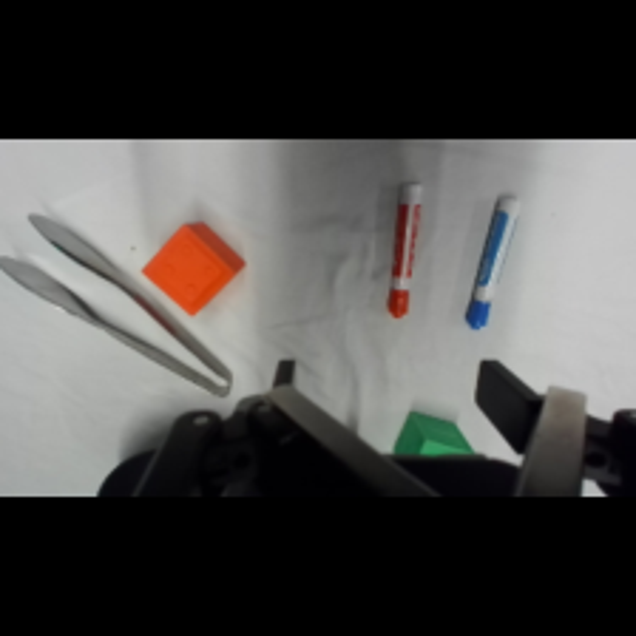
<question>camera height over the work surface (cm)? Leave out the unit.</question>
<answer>34.5</answer>
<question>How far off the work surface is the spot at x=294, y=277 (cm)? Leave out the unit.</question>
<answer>0.0</answer>
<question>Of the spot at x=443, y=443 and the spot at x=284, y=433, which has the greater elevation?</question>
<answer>spot at x=284, y=433</answer>
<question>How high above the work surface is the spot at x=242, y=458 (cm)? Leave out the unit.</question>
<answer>25.9</answer>
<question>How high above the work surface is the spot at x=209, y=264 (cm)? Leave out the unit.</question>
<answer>5.0</answer>
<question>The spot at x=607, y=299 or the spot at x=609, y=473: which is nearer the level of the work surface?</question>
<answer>spot at x=607, y=299</answer>
